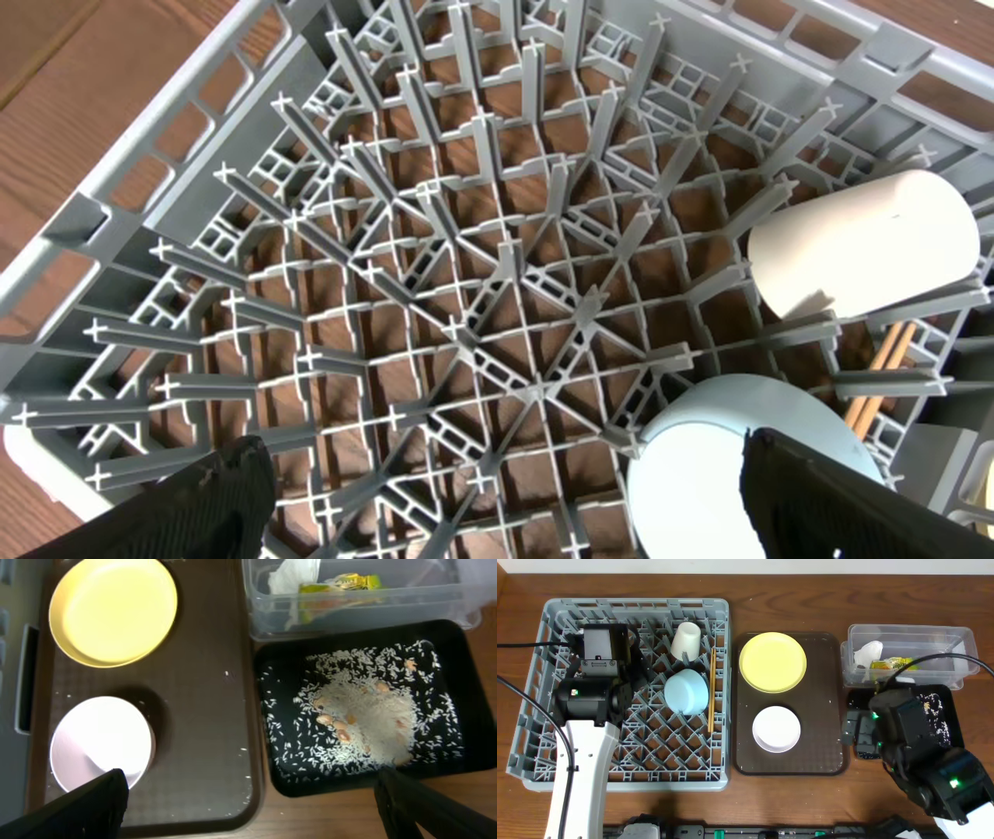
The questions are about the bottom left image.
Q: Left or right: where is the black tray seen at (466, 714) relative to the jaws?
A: right
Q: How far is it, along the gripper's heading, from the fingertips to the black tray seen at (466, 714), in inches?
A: About 8 inches.
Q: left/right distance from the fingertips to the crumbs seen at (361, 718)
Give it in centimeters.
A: Just about 15 centimeters to the right.
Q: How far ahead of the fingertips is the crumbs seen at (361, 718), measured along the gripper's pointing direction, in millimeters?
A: 222 millimeters forward.
